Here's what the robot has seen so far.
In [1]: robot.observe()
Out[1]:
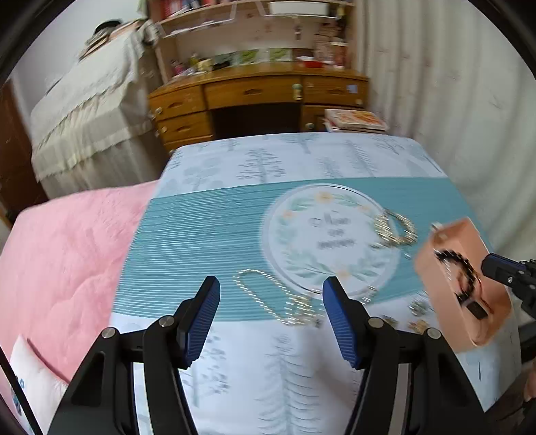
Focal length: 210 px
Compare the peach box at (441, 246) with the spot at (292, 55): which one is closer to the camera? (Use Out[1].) The peach box at (441, 246), I think.
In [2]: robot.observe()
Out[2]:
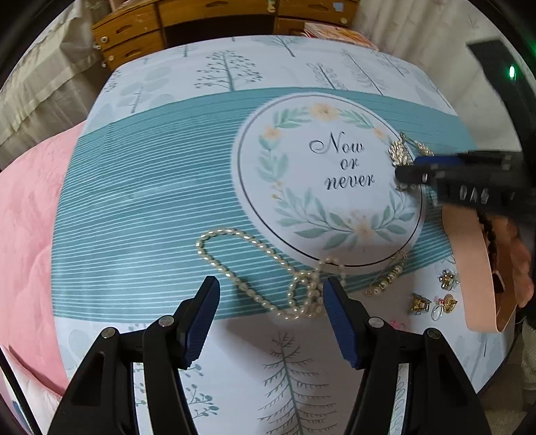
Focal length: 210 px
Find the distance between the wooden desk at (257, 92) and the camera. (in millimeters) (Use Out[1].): Its depth is about 909 mm.
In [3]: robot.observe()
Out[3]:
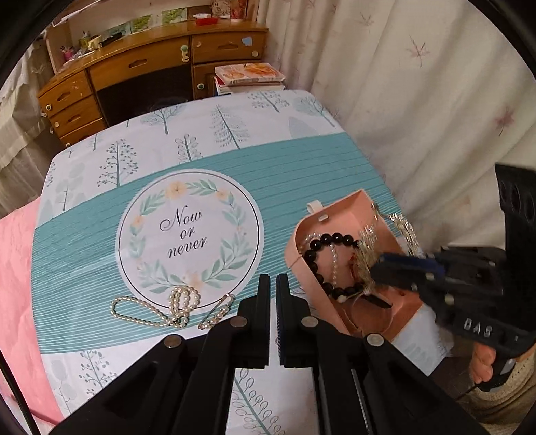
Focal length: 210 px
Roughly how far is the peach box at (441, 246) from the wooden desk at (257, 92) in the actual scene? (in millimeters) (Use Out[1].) ~994 mm
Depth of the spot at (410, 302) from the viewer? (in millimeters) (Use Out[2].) Maybe 142 mm.
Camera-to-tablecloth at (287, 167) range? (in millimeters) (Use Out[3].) About 321 mm.
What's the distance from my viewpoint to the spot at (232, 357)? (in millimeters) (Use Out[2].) Roughly 125 mm.
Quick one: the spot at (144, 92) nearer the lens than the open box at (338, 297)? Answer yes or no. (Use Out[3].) no
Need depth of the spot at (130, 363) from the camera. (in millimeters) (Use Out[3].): 161 mm.
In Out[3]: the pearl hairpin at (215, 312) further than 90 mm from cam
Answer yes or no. yes
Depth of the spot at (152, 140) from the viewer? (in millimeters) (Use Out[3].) About 318 mm from the camera.
